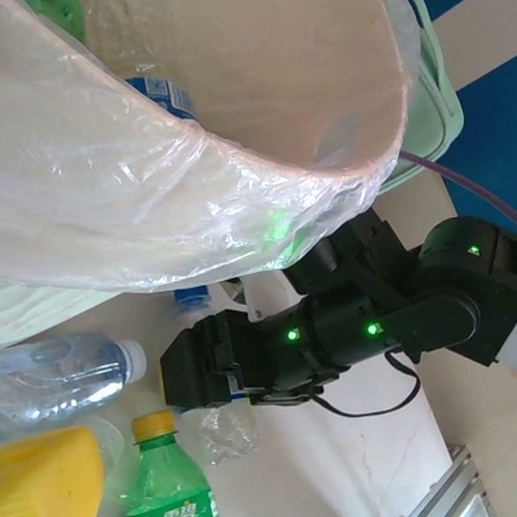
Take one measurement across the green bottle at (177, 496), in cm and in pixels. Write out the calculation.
Physical span ≈ 5.6 cm
Edge pixels: (127, 505), (210, 491)
Span in the image = √((210 − 127)² + (505 − 491)²) = 84 px
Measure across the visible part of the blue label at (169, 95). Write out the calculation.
Physical span ≈ 3.3 cm
Edge pixels: (143, 77), (194, 113)
Span in the image = √((194 − 143)² + (113 − 77)²) = 62 px
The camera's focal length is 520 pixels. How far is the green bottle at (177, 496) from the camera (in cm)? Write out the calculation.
Distance = focal length × physical span ÷ span in the image = 520 × 5.6 ÷ 84 = 34.7 cm
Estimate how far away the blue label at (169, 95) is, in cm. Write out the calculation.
Distance = focal length × physical span ÷ span in the image = 520 × 3.3 ÷ 62 = 27.7 cm
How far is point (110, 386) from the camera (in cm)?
35.7
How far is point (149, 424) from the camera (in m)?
0.374
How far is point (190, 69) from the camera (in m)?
0.350
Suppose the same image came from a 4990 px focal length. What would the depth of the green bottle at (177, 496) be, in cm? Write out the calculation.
Distance = focal length × physical span ÷ span in the image = 4990 × 5.6 ÷ 84 = 332.7 cm
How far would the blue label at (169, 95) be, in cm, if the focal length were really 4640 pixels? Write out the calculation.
Distance = focal length × physical span ÷ span in the image = 4640 × 3.3 ÷ 62 = 247.0 cm
